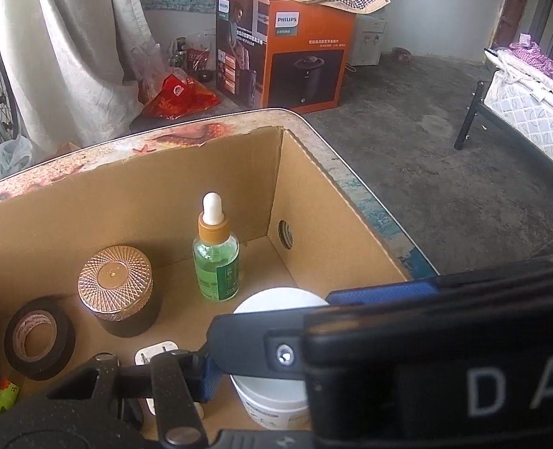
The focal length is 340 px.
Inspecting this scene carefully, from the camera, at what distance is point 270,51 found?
3.834 feet

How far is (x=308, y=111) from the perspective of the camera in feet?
4.885

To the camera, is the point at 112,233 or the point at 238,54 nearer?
the point at 112,233

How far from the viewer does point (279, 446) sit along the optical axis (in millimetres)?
54

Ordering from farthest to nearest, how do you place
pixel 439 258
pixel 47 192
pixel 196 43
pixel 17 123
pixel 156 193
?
pixel 196 43 > pixel 17 123 > pixel 439 258 > pixel 156 193 > pixel 47 192

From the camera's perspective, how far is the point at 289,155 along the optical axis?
0.241m

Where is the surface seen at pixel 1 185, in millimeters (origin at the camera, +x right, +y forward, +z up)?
(-378, 351, 66)

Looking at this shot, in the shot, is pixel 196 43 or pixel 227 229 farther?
pixel 196 43

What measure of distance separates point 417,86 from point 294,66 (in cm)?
112.1

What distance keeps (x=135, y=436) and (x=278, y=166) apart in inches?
8.95

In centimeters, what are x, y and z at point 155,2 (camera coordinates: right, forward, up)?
(-62.9, 141.9, 117.8)

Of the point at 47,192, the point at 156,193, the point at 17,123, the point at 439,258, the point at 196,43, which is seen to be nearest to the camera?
the point at 47,192

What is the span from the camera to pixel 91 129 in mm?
1115

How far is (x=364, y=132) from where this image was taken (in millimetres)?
1427

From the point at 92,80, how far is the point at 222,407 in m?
1.129

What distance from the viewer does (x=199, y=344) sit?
0.239m

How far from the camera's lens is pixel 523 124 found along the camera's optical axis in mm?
1075

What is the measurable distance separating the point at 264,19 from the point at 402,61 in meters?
1.658

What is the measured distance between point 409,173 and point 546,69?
78.4cm

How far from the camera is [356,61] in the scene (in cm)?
203.8

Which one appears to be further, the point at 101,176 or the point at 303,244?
the point at 303,244

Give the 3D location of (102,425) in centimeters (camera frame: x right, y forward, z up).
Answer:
(-3.7, 5.5, -4.1)

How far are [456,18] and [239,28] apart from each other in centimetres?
227.5
